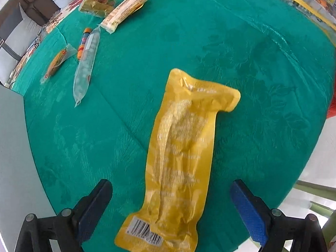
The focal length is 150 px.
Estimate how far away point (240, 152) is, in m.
0.12
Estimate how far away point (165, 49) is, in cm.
15.9
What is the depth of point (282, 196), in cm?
10.3
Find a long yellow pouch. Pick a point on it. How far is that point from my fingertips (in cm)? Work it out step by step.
Where the fingertips would meet: at (168, 177), depth ≈ 13.1 cm
Long yellow pouch: at (180, 161), depth ≈ 11.3 cm
Forward = object depth - fingertip depth = 11.3 - 13.1 = -1.8 cm
Right of the fingertips ≈ 0.8 cm
Down from the fingertips ≈ -1.7 cm
Straight-line distance = √(forward² + right² + down²) = √((-1.8)² + 0.8² + (-1.7)²) = 2.6 cm
